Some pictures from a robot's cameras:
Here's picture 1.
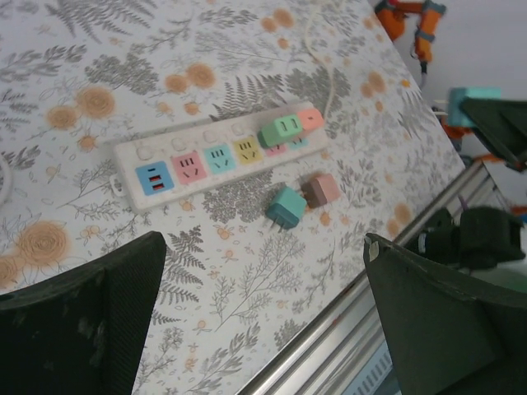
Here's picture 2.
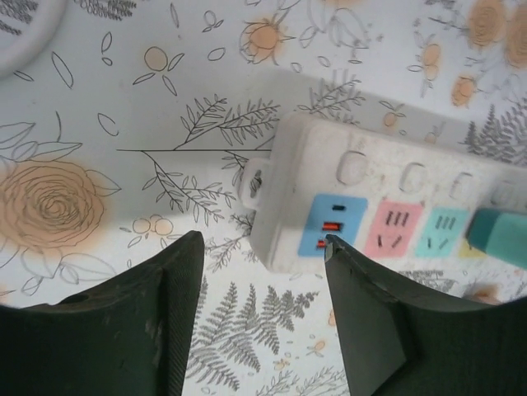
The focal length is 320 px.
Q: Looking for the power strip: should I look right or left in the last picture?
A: right
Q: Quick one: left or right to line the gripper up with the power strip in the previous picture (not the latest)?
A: left
